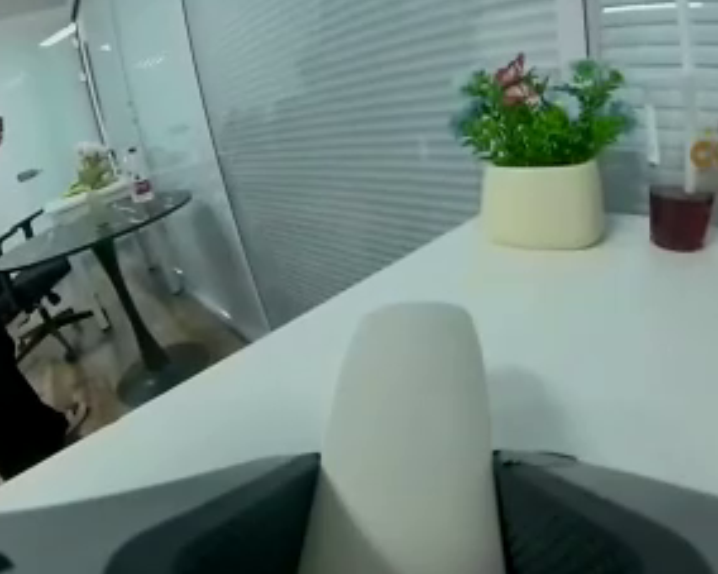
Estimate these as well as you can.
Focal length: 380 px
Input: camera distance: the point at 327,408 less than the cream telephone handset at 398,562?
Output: no
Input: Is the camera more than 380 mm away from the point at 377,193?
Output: yes
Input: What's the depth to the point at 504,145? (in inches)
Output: 12.8 in
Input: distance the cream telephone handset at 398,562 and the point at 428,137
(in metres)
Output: 0.573 m
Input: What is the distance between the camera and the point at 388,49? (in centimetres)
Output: 53.8 cm
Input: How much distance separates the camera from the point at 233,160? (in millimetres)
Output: 1116 mm
